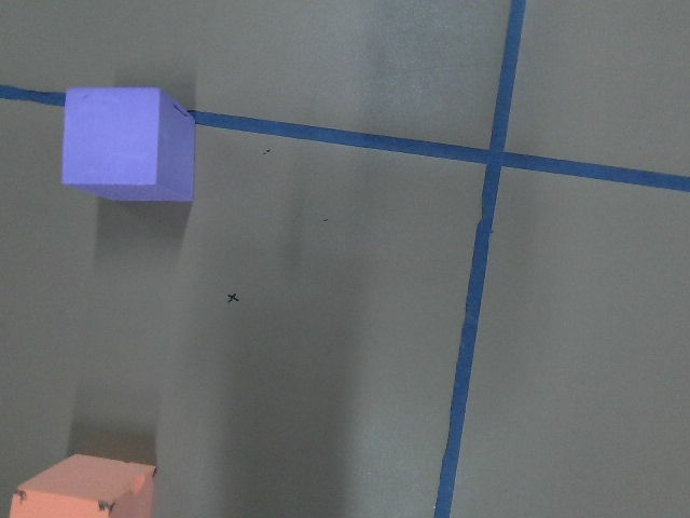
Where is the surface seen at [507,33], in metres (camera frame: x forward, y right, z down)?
(0.347, 0.112, -0.156)

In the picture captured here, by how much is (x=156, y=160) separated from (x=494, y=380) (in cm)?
25.8

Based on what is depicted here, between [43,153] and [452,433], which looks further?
[43,153]

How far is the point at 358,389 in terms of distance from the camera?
0.340m

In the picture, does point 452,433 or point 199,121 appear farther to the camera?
point 199,121

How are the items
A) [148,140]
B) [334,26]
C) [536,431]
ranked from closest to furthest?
[148,140] → [536,431] → [334,26]

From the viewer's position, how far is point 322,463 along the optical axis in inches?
13.35

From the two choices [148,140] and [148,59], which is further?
[148,59]

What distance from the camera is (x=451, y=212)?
0.343 meters

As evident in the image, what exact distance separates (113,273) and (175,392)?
9.5 centimetres

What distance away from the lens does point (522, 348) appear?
33.5cm

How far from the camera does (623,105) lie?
1.114 ft

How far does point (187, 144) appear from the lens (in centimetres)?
34.1

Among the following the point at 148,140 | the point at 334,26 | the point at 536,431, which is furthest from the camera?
the point at 334,26

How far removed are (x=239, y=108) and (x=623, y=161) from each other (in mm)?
268

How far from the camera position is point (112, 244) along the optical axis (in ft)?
1.166

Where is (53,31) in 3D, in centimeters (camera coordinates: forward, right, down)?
(36.7, -21.7, -16.7)

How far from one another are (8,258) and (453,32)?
1.170 ft

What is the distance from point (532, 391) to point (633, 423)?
6.9 centimetres

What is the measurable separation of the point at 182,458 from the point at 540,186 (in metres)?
0.309

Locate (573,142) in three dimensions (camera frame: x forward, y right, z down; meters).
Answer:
(0.340, 0.155, -0.078)

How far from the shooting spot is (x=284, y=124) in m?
0.353

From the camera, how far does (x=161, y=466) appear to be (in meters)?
0.345
